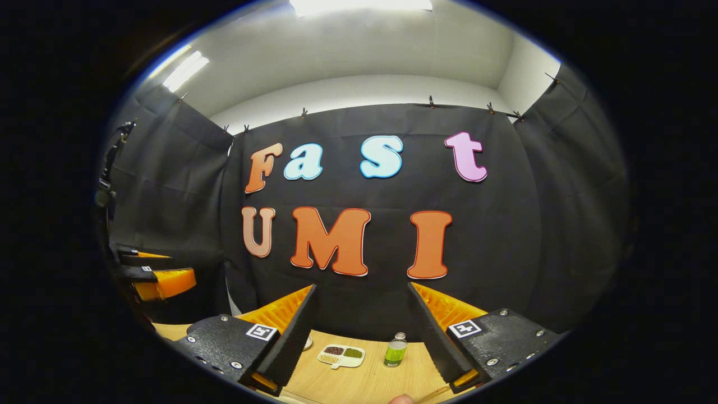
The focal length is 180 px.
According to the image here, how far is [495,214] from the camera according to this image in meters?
0.598

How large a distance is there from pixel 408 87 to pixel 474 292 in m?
2.297

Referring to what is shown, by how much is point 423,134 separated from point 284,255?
0.928 m

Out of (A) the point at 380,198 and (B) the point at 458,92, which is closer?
(A) the point at 380,198

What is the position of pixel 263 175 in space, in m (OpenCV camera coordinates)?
(-0.560, -0.196, 0.912)

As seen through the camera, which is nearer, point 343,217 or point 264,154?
point 343,217

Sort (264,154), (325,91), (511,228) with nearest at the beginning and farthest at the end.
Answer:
1. (511,228)
2. (264,154)
3. (325,91)

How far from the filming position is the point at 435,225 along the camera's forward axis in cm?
65.2

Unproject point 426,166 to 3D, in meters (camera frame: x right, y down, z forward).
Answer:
(0.282, -0.187, 0.716)

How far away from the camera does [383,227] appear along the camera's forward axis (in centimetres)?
69.8

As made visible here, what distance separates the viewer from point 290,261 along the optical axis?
2.491 ft

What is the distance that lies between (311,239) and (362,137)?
1.950 ft

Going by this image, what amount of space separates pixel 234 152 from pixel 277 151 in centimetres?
39.7

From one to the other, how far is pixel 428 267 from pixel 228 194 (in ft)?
3.882

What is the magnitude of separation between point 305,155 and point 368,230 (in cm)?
54.5

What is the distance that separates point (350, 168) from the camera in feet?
2.596

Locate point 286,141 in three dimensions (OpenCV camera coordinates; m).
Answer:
(-0.438, -0.426, 0.933)

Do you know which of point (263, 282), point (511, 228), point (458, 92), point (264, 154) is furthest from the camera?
point (458, 92)

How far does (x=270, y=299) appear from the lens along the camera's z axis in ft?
2.445

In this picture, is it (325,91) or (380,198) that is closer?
(380,198)

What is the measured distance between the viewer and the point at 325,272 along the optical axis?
2.345 feet

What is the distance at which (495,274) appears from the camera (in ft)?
1.753

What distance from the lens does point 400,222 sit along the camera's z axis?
68.8 cm
